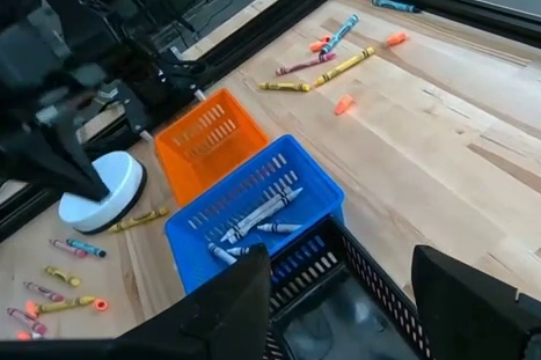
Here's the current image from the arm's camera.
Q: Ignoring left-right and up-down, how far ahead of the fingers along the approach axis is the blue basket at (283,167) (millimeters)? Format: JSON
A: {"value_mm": 279}
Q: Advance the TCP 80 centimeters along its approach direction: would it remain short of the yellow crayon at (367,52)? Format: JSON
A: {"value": false}
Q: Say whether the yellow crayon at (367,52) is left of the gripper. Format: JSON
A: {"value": false}
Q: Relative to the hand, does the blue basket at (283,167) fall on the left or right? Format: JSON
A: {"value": "left"}
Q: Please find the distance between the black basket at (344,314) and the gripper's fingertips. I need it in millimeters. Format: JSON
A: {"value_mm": 212}
